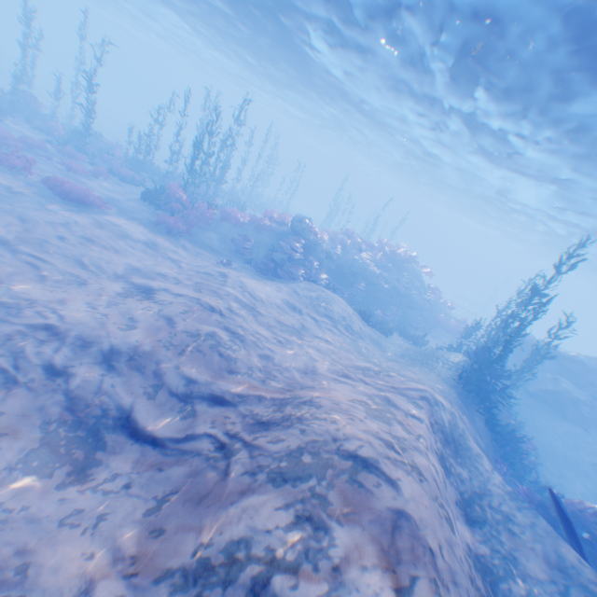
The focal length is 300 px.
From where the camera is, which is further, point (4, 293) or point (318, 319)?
point (318, 319)

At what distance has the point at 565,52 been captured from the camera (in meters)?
9.12

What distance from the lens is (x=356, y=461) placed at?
13.9 ft

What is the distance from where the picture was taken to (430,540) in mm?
3637

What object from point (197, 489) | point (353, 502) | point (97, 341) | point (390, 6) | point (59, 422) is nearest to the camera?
point (353, 502)

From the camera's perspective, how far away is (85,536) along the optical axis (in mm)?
3807

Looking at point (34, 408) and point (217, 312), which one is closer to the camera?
point (34, 408)

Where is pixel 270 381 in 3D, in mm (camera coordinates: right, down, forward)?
(-717, 2080, 7520)

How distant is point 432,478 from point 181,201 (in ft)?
59.2

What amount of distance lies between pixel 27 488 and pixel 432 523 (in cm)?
566

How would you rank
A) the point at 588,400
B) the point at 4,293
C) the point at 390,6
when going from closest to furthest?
the point at 4,293, the point at 390,6, the point at 588,400

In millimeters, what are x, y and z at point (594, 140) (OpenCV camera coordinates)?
(12472, -6658, 12570)

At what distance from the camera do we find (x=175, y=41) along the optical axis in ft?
134

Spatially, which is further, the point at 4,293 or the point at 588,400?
the point at 588,400

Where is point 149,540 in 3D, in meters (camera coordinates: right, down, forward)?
(-1.82, 2.96, 3.65)

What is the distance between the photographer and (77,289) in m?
8.66

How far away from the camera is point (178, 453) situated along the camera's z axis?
4.99m

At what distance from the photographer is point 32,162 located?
1523 centimetres

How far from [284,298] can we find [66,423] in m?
9.44

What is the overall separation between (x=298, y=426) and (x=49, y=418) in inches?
168

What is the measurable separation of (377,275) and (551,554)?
17439 mm

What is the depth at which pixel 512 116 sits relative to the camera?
1412 cm

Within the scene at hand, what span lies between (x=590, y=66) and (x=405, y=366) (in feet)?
37.4
